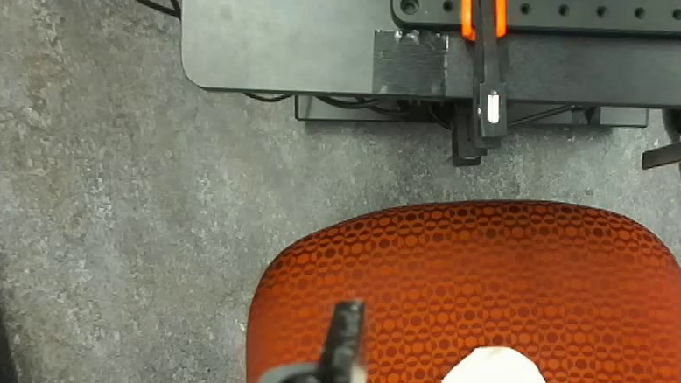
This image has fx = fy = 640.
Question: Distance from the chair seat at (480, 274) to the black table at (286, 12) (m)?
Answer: 0.4

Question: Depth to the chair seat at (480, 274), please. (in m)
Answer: 0.7

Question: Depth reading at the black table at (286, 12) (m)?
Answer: 0.5

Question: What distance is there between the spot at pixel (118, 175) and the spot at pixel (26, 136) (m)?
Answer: 0.2

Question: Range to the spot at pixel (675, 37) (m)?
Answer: 0.4

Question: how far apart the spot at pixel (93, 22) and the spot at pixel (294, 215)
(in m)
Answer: 0.5

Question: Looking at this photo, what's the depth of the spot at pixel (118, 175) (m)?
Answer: 1.3

